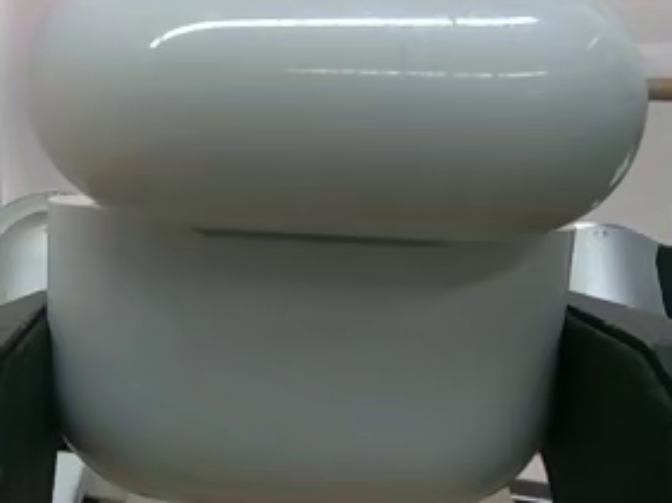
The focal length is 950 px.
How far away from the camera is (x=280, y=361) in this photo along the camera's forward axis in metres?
0.087

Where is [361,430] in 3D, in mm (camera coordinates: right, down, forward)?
(2, 17, 89)

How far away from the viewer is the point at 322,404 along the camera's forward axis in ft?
0.288

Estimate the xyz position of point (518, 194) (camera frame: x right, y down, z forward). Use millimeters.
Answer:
(14, -4, 75)

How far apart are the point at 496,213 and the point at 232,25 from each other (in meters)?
0.025

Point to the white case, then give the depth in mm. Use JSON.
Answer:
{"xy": [313, 342], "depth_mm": 87}

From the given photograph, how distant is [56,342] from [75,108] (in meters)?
0.028

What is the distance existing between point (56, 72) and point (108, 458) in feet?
0.125

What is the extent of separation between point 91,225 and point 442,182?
32mm

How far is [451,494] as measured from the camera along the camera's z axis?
92 mm

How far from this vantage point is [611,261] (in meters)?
0.311

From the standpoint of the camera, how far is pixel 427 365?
8.8 centimetres

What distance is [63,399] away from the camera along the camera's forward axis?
0.088 meters

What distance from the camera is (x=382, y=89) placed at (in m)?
0.070

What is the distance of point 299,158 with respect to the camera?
72mm
